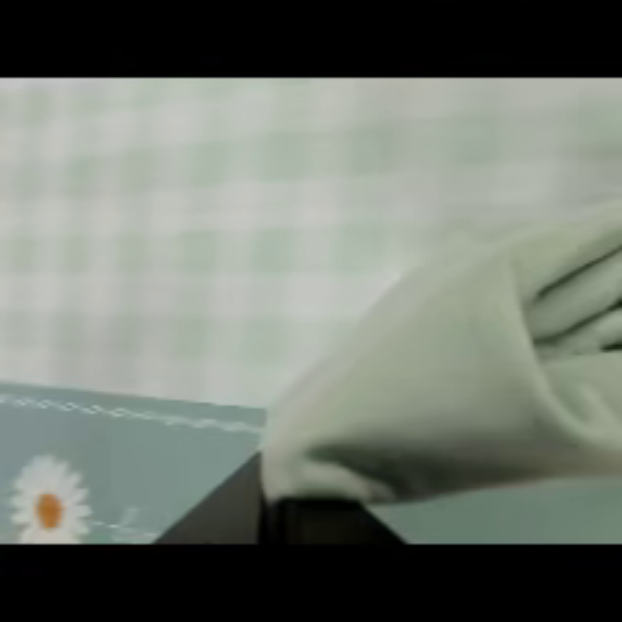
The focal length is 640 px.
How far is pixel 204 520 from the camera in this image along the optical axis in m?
0.14
